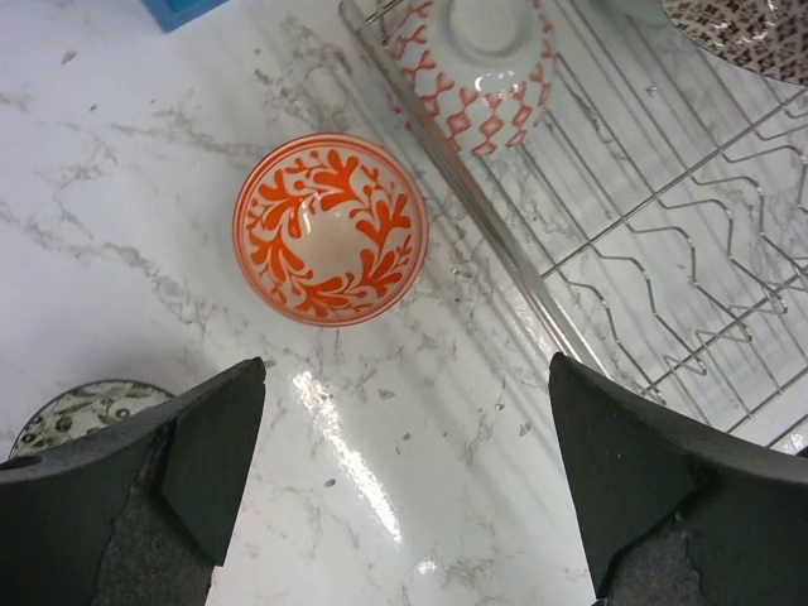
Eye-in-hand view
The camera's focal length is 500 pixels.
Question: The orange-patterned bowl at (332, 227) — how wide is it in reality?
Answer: 4.5 in

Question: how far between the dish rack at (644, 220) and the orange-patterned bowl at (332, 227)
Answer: 9.2 in

